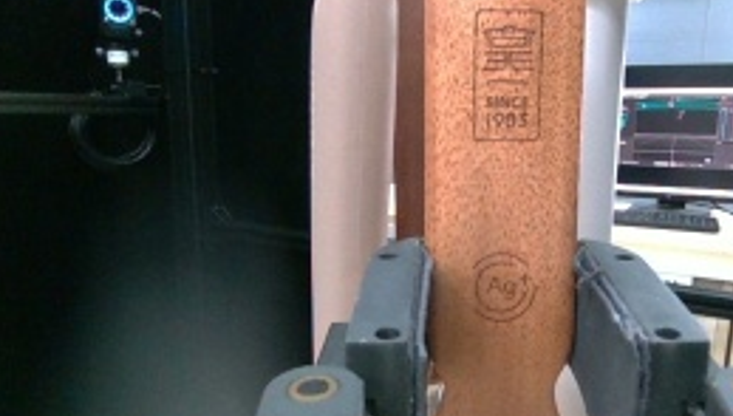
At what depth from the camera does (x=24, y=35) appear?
48.98 inches

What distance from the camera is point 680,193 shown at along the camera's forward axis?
153.1 cm

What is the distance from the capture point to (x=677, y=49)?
3.612 m

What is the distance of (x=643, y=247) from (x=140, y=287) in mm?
1150

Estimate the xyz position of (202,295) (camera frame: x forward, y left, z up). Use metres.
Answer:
(1.487, 0.379, -0.208)

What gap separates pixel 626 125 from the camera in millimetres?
1592

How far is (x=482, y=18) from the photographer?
0.091m

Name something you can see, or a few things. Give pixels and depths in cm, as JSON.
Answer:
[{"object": "spatula handle", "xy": [499, 199], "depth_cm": 9.1}]

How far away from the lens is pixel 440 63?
93mm

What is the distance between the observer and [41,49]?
1.271 m

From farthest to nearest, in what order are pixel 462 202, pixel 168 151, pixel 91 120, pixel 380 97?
pixel 168 151 → pixel 91 120 → pixel 380 97 → pixel 462 202

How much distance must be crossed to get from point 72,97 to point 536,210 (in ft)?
4.455

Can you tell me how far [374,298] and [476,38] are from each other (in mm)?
41

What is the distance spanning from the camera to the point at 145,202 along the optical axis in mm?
1490

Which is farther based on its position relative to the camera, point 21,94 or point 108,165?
point 108,165

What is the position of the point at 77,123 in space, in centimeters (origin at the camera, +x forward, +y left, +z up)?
(134.1, 57.8, 16.8)

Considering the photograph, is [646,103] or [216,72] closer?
[216,72]

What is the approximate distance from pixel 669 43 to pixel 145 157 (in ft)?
10.863
